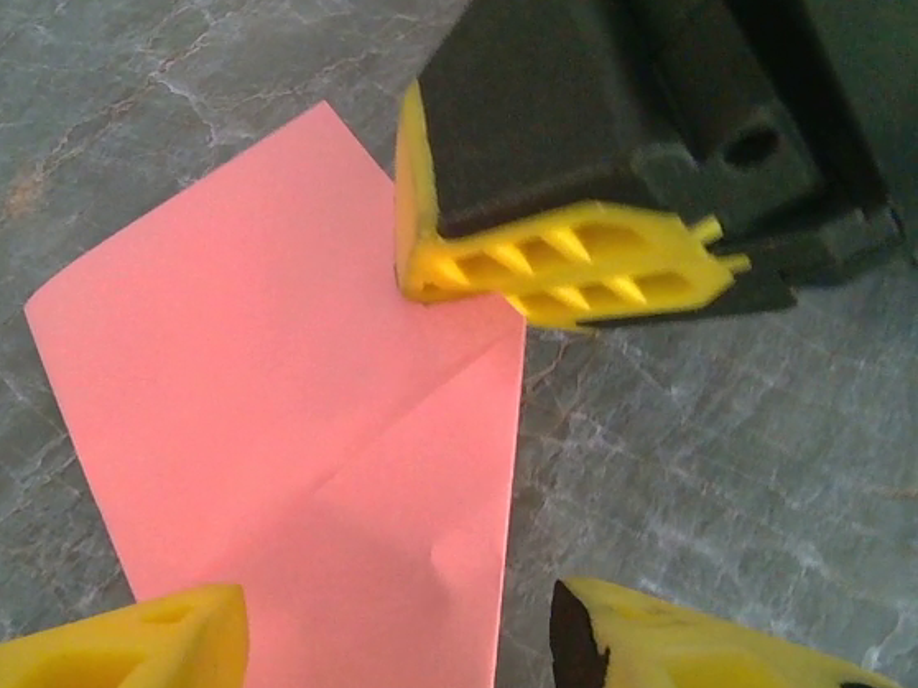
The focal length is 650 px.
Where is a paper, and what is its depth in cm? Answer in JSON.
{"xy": [295, 432], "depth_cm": 15.5}
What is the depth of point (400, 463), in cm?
14.8
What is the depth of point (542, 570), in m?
0.14
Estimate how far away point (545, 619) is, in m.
0.14
